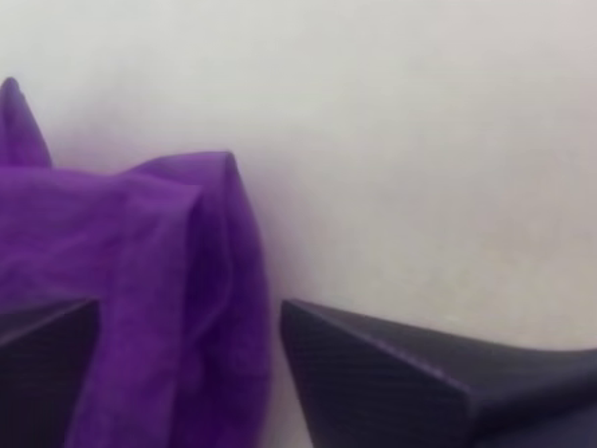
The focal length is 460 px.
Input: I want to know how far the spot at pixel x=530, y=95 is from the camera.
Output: approx. 16.1 centimeters
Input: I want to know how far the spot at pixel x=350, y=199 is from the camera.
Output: approx. 17.5 centimeters
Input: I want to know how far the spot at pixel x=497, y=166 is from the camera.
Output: approx. 16.3 centimeters
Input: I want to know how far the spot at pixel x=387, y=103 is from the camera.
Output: approx. 17.3 centimeters
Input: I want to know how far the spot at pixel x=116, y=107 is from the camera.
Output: approx. 20.0 centimeters
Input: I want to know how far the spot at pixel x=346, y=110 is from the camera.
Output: approx. 17.7 centimeters
